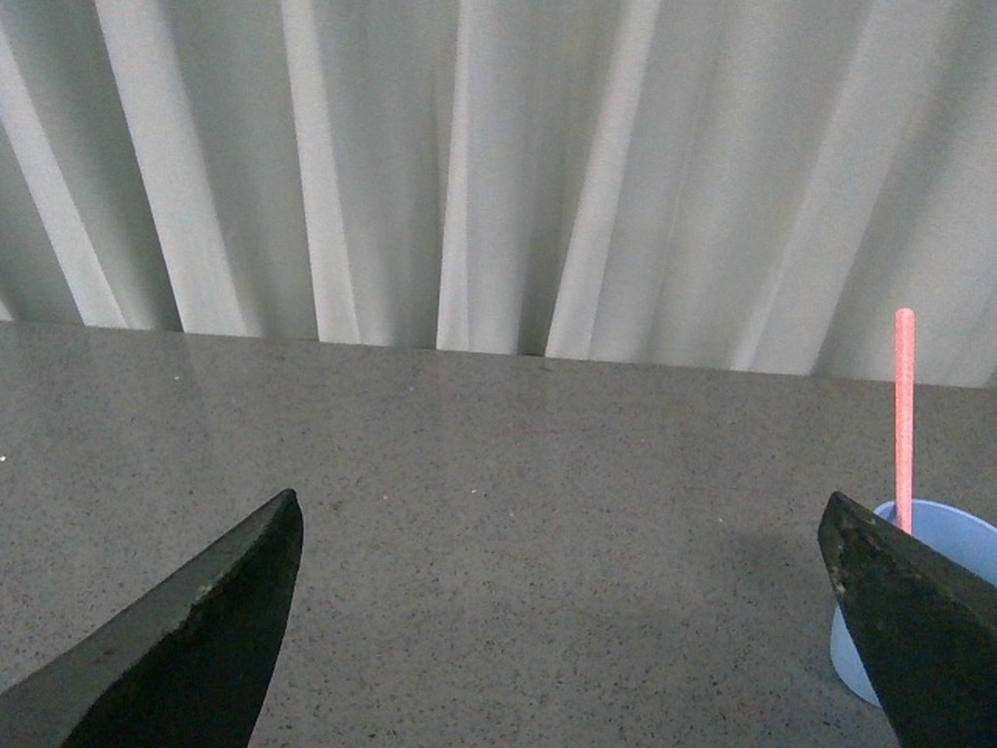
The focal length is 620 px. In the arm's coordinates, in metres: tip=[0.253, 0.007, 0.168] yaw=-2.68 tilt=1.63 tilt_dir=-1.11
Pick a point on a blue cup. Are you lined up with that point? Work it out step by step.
Blue cup: pixel (960, 536)
Where the gripper would land, going straight down: below the image
Offset right in the image ~ 0.251 m
Offset up in the image ~ 0.182 m
Image right, in the arm's axes = (cos(yaw), sin(yaw)) = (cos(-2.68), sin(-2.68)) = (-0.895, -0.445)
Image up, in the arm's axes = (-sin(yaw), cos(yaw)) = (0.445, -0.895)
Move = offset right * image right + offset up * image up = 0.251 * (-0.895, -0.445) + 0.182 * (0.445, -0.895) = (-0.144, -0.275) m
Target = tip + move = (0.253, 0.007) + (-0.144, -0.275) = (0.109, -0.268) m
Length of the move = sqrt((-0.144)**2 + (-0.275)**2) = 0.310 m
Lined up (within 0.02 m)? 0.310 >= 0.02, so no
